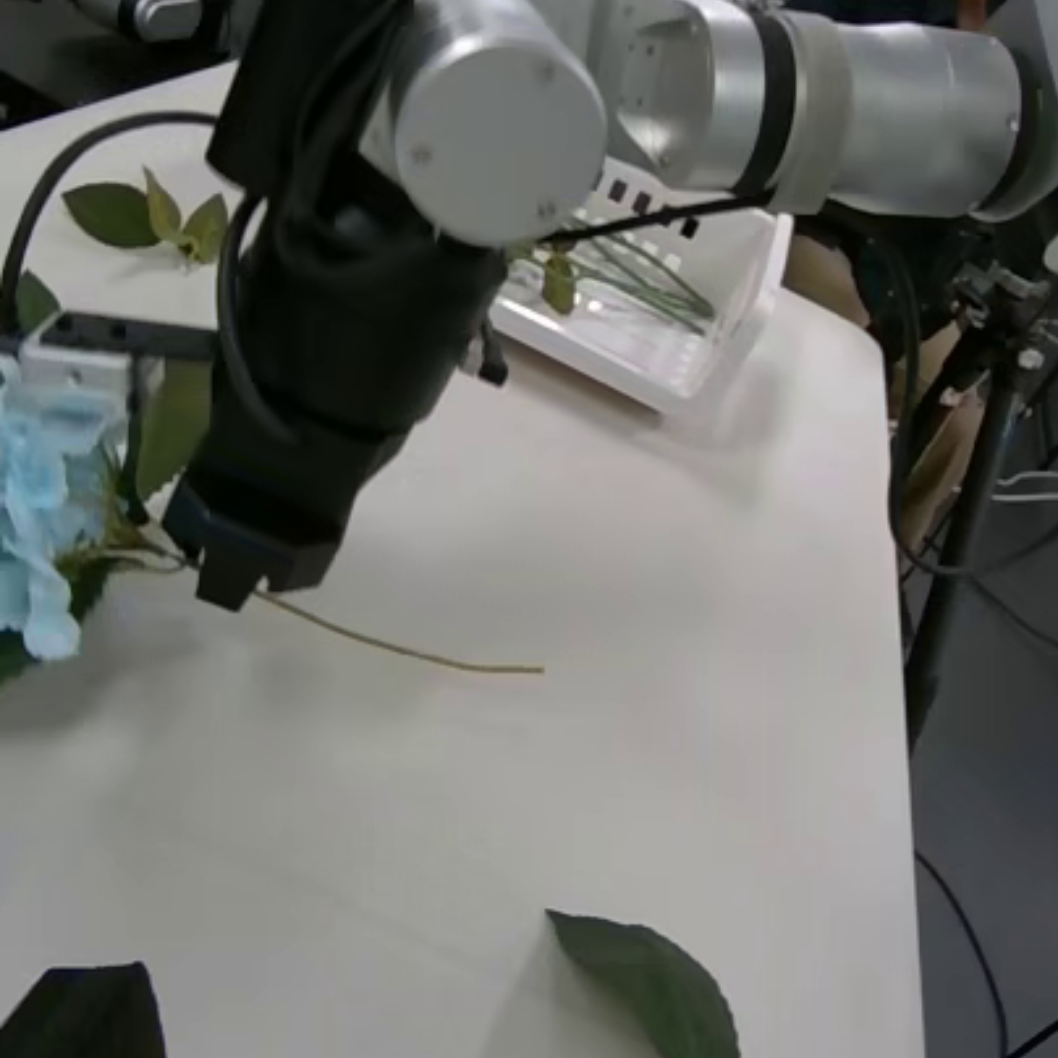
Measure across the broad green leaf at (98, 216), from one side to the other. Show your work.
True span: about 4.7 cm
Edge pixels: (72, 216), (147, 216)
Span in the image = 147 - 72 = 75 px
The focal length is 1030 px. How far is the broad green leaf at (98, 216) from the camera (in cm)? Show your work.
Depth = focal length * true span / span in the image = 1030 * 4.7 / 75 = 64.5 cm
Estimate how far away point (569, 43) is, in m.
0.363
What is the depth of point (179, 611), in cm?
47.3
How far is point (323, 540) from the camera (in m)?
0.396
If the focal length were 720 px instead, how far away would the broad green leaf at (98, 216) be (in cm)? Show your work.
Depth = focal length * true span / span in the image = 720 * 4.7 / 75 = 45.1 cm
